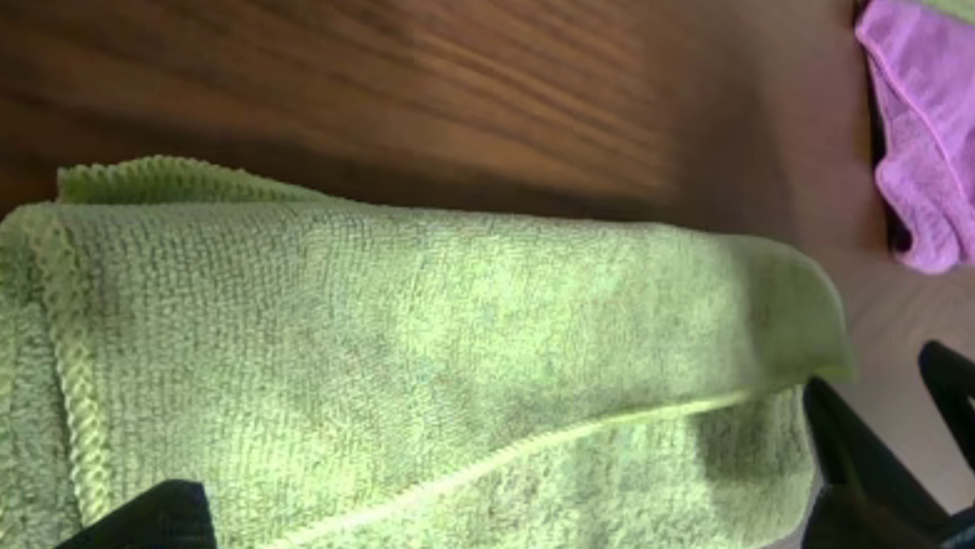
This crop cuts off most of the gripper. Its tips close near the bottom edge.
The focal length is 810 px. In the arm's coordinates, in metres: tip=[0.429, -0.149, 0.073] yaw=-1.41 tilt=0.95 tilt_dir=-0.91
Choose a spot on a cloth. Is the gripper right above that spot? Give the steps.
Cloth: pixel (470, 398)
Where the gripper would land: (194, 421)
Gap right in the picture ≈ 0.072 m
Gap up in the picture ≈ -0.011 m (measured in the arm's xy plane; from this camera angle, the point appears above the landing spot)
Picture right, in the arm's axes = (cos(yaw), sin(yaw)) = (cos(-1.41), sin(-1.41)) = (0.160, -0.987)
Picture up, in the arm's axes = (-sin(yaw), cos(yaw)) = (0.987, 0.160)
Move = gap right × picture right + gap up × picture up = 0.072 × (0.160, -0.987) + (-0.011) × (0.987, 0.160) = (0.001, -0.073) m
Goal = tip + move = (0.429, -0.149) + (0.001, -0.073) = (0.430, -0.222) m
Distance to move = √(0.001² + (-0.073)²) = 0.073 m
Lined up (within 0.02 m)? 0.073 ≥ 0.02, so no
